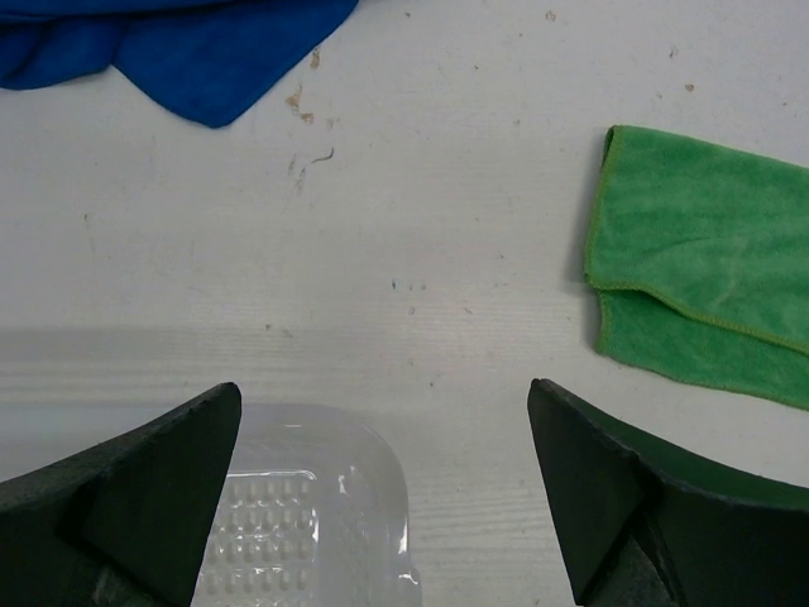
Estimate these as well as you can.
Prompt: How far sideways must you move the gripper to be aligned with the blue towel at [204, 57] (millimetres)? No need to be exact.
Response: Left: 119 millimetres

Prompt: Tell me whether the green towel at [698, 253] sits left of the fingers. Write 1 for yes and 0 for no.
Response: 0

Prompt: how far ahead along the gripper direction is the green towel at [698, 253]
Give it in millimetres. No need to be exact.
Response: 151 millimetres

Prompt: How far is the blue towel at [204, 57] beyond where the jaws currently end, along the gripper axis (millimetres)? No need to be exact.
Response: 236 millimetres

